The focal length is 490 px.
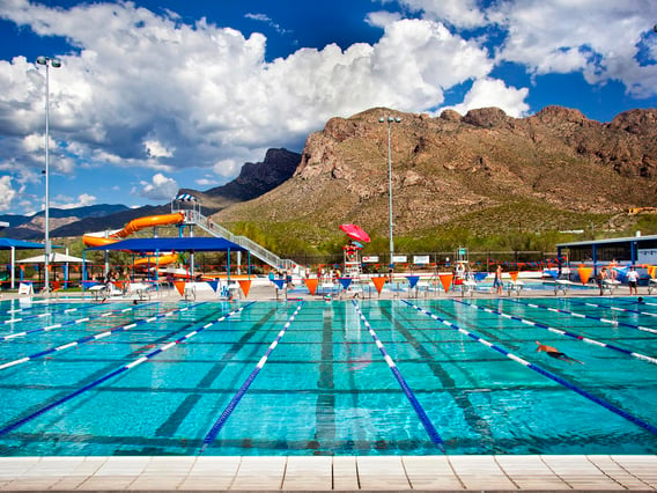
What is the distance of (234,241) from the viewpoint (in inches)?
1253

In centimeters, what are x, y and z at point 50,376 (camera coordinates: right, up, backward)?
(-466, -218, -809)

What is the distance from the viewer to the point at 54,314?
1638 centimetres

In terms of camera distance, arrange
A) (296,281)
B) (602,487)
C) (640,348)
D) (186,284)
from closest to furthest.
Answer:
(602,487) < (640,348) < (186,284) < (296,281)

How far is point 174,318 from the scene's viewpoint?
15.3 metres

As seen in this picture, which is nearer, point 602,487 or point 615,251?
point 602,487

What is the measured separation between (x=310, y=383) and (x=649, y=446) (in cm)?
438

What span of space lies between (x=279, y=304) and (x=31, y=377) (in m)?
11.4

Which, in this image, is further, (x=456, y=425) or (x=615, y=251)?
(x=615, y=251)

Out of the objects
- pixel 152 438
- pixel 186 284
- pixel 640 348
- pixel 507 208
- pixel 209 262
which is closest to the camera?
pixel 152 438

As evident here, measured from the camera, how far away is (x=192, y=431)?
18.7ft

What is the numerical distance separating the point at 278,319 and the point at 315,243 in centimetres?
4245

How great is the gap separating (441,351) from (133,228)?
30.2 metres

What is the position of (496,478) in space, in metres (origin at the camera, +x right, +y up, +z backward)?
(1.27, -1.75, -3.74)

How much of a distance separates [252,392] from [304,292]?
1735cm

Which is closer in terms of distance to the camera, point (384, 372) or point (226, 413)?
point (226, 413)

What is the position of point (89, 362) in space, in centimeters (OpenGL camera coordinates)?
(-448, -218, -907)

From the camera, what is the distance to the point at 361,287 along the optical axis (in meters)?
22.3

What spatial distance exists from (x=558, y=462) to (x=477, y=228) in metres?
58.0

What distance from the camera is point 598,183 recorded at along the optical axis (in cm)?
8002

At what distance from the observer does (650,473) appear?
3816 millimetres

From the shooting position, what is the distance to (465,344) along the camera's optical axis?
35.0 ft

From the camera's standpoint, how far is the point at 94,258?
53.7 meters
